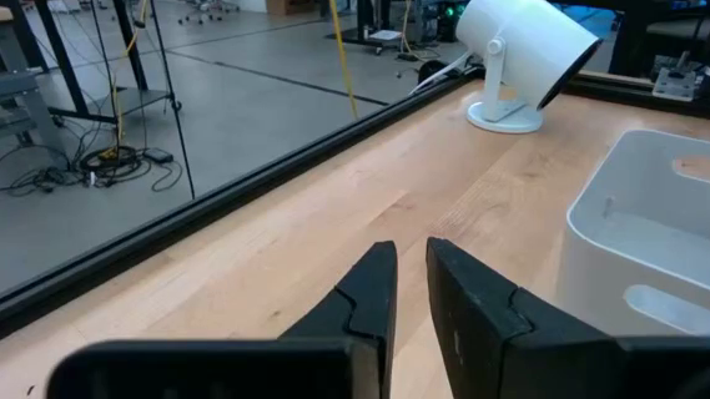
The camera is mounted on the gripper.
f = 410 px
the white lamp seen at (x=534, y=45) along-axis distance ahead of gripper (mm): 403
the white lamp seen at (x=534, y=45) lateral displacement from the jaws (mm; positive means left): -182
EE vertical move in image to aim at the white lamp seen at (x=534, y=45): up
